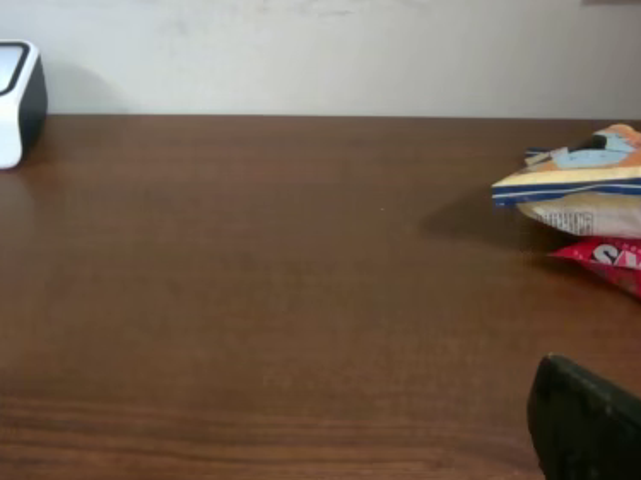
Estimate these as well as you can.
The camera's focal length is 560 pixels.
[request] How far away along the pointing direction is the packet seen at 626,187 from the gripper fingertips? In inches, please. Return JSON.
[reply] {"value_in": 7.8}
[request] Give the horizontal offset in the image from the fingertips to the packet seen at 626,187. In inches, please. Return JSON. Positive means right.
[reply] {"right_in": 7.8}
